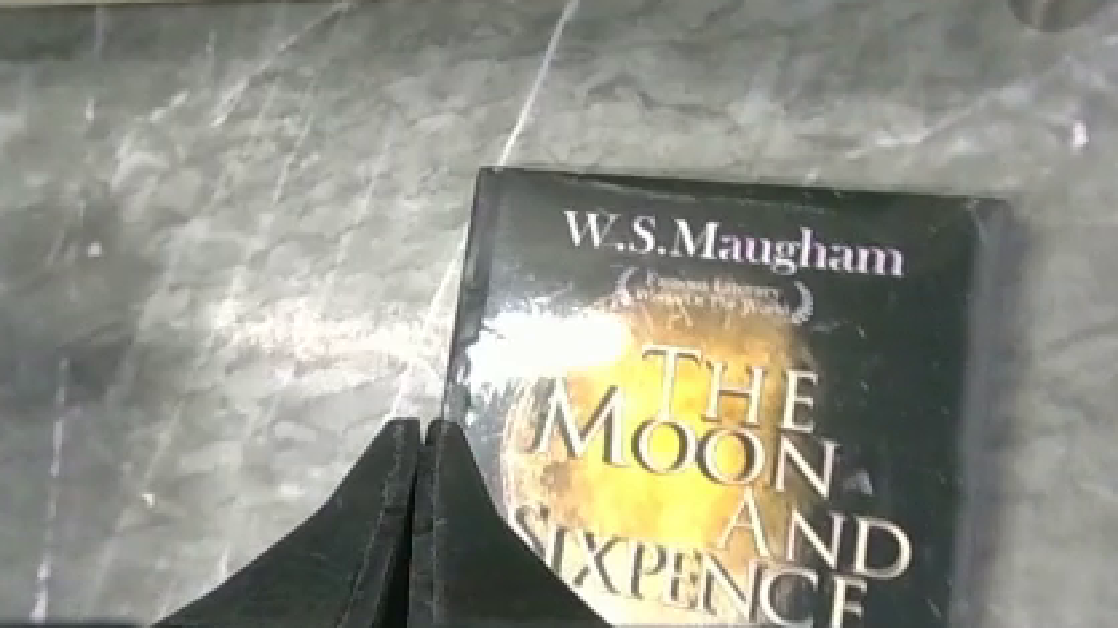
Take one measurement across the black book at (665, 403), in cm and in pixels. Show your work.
Real size ≈ 14.6 cm
Edges: (449, 390), (977, 423)
Size in the image = √((977 - 449)² + (423 - 390)²) = 529 px
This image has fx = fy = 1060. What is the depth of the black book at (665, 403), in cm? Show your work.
Depth = focal length · real size / size in the image = 1060 · 14.6 / 529 = 29.3 cm
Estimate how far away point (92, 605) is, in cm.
37.8
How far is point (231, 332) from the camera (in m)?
0.37
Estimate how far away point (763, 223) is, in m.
0.29
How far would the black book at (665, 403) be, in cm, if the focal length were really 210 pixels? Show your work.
Depth = focal length · real size / size in the image = 210 · 14.6 / 529 = 5.8 cm
